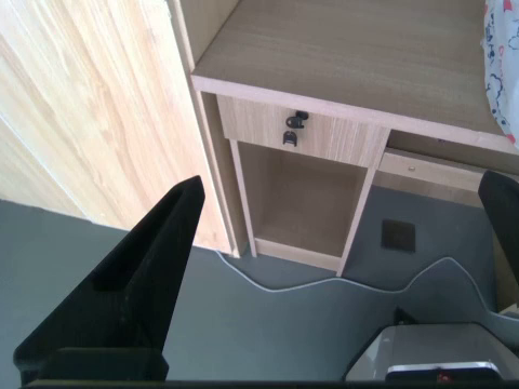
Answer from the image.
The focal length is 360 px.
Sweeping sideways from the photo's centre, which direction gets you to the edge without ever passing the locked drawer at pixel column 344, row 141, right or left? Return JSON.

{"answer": "left"}

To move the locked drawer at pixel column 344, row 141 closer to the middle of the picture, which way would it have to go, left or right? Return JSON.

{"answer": "left"}

